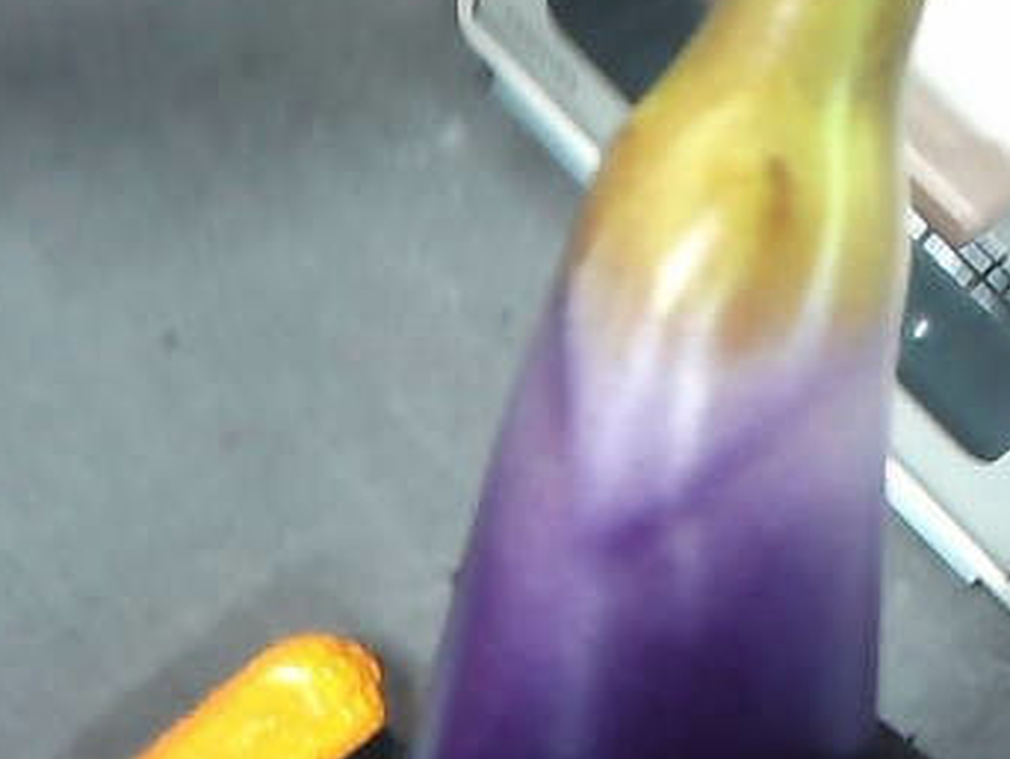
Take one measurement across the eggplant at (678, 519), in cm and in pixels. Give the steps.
Physical span ≈ 3.0 cm
Opposite edges: (480, 508), (881, 531)
Span in pixels = √((881 - 480)² + (531 - 508)²) = 402 px
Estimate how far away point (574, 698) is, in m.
0.09
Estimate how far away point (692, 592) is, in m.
0.09
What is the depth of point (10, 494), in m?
0.45
